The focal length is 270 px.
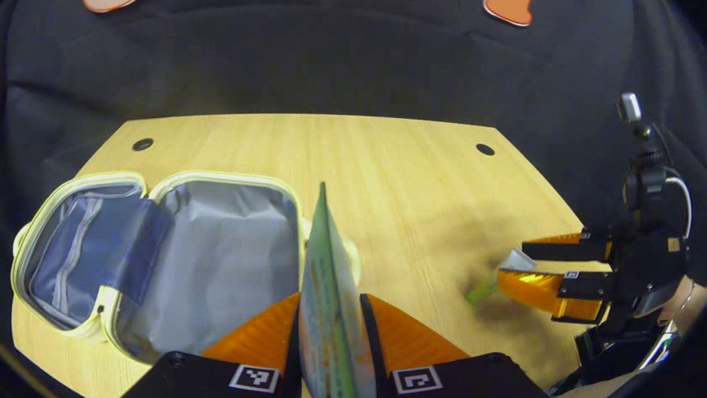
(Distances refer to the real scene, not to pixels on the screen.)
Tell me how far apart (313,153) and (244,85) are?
0.264m

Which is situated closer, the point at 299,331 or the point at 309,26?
the point at 299,331

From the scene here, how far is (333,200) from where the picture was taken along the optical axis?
1.522 ft

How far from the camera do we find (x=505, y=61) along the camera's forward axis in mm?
566

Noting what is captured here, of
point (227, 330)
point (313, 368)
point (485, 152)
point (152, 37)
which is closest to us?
point (313, 368)

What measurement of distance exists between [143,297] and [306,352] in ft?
0.976

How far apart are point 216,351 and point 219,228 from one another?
0.332 meters

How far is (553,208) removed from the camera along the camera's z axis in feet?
1.729

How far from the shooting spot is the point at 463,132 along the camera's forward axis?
0.743 meters

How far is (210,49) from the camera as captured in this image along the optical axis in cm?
45.5

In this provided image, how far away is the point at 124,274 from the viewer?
21.6 centimetres

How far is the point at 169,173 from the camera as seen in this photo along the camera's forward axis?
1.481 ft

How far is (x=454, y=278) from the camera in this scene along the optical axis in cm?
37.0

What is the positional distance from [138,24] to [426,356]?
75.8 centimetres

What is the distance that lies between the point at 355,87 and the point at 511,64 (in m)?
0.461

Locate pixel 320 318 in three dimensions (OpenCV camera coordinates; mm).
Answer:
(-11, 50, 90)

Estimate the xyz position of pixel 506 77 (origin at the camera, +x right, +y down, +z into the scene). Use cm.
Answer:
(45.1, -38.4, 61.7)

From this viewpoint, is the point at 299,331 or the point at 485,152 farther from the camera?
the point at 485,152

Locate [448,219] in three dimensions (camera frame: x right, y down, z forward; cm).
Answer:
(17.2, 4.4, 46.5)

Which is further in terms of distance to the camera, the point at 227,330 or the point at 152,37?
the point at 152,37

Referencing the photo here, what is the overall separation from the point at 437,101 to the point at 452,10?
300 millimetres

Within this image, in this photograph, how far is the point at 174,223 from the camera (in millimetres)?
349

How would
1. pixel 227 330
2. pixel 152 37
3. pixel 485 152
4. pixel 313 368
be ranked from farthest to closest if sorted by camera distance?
1. pixel 485 152
2. pixel 152 37
3. pixel 227 330
4. pixel 313 368
